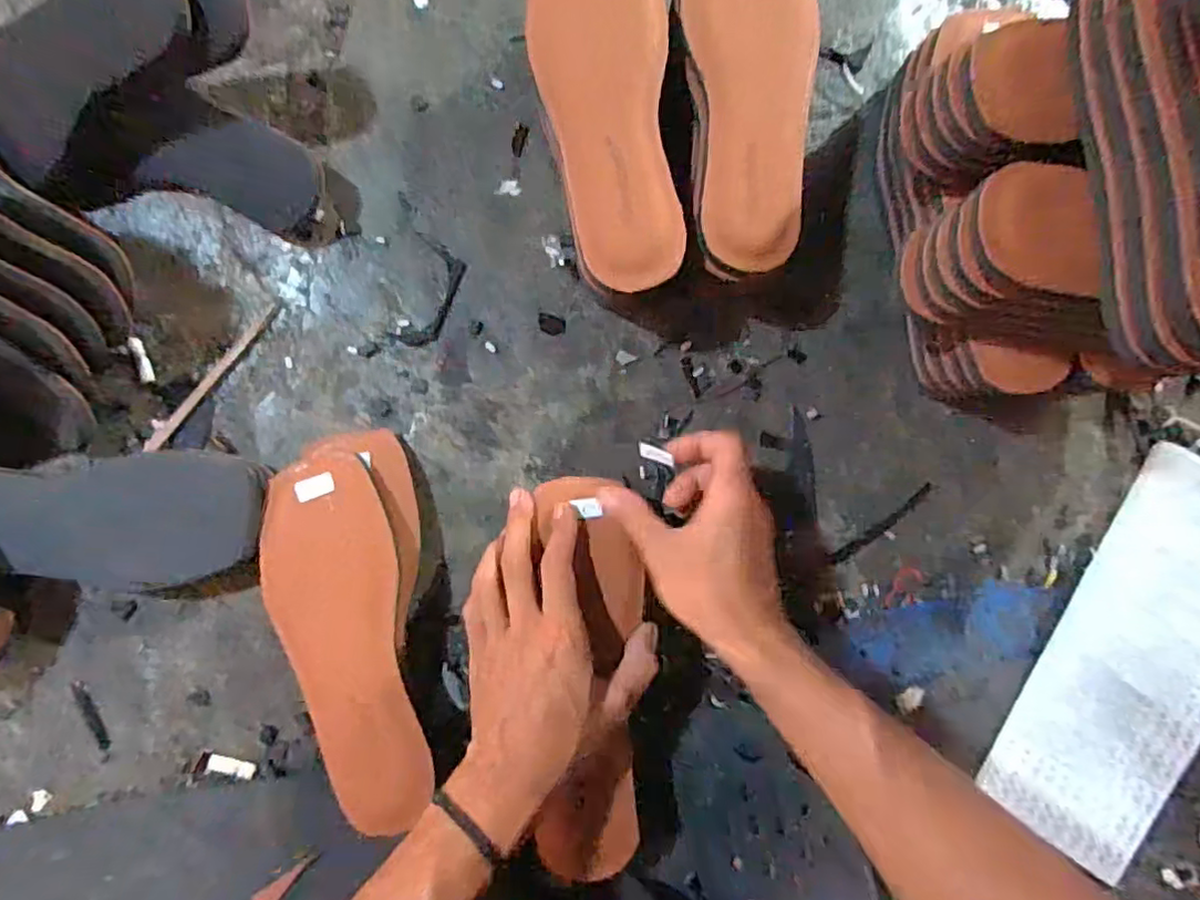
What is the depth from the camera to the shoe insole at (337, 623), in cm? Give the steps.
Opposite edges: (306, 460), (381, 835)
Actual span parallel to the image plane ≈ 24.8 cm
Apparent span = sqrt((381 - 306)^2 + (835 - 460)^2) = 382 px
Focal length ≈ 660 px
Distance from the camera = focal length * actual span / apparent span = 660 * 24.8 / 382 = 42.8 cm
